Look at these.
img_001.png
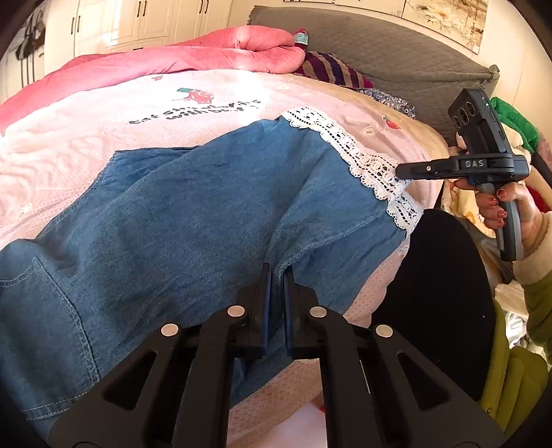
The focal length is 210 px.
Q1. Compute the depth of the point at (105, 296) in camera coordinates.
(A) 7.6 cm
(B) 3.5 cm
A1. (A) 7.6 cm

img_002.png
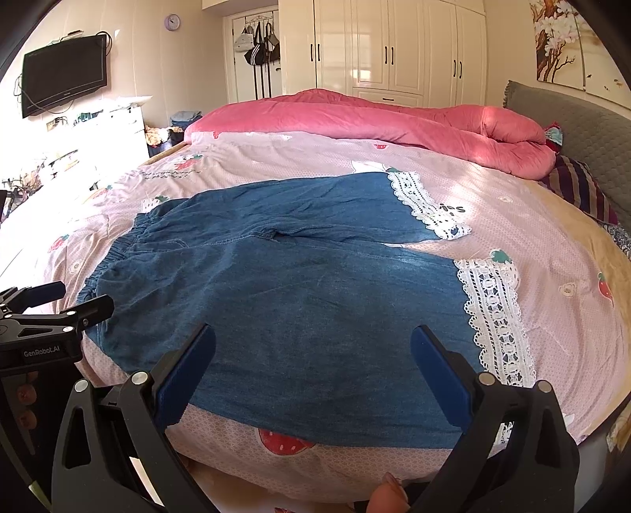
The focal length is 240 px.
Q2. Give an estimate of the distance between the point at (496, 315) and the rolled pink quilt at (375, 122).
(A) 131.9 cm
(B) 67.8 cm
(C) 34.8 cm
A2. (B) 67.8 cm

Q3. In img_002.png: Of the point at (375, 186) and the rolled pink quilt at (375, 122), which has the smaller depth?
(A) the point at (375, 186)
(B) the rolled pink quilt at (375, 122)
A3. (A) the point at (375, 186)

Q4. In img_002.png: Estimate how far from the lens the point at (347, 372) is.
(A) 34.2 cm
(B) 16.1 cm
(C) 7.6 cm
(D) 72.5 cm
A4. (B) 16.1 cm

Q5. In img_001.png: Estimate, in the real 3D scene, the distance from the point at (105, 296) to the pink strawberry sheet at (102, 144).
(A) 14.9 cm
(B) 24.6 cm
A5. (B) 24.6 cm

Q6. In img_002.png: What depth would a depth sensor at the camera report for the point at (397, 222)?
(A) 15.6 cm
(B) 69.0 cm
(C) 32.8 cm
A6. (C) 32.8 cm

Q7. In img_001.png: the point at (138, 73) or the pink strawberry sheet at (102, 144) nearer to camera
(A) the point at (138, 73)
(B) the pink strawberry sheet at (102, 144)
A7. (B) the pink strawberry sheet at (102, 144)

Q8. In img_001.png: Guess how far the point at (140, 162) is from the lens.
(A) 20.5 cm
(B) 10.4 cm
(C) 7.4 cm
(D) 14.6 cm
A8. (D) 14.6 cm

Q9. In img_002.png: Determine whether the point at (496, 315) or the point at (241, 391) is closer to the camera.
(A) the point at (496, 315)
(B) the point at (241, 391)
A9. (B) the point at (241, 391)

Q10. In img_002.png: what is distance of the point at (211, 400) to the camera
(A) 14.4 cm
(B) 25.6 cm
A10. (A) 14.4 cm

